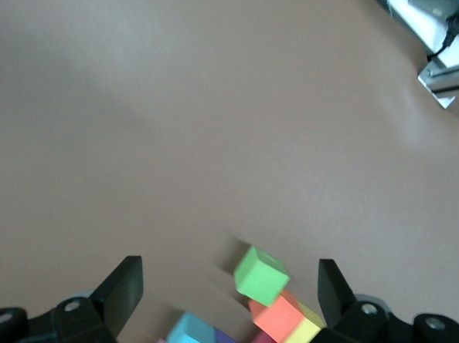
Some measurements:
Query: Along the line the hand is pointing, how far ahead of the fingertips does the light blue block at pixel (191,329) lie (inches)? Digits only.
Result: 11.6
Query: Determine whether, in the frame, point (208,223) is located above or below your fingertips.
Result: above
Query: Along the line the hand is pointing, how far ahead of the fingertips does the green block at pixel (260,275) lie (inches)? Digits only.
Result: 11.2
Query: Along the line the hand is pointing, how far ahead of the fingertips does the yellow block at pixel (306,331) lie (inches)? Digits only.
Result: 11.4
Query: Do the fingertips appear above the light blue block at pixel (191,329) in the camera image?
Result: yes
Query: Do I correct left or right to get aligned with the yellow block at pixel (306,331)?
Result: right
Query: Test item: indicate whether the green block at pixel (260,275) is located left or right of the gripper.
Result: right
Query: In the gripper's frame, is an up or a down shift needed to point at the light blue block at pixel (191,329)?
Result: down
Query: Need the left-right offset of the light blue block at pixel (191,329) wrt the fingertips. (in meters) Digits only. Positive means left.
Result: 0.084
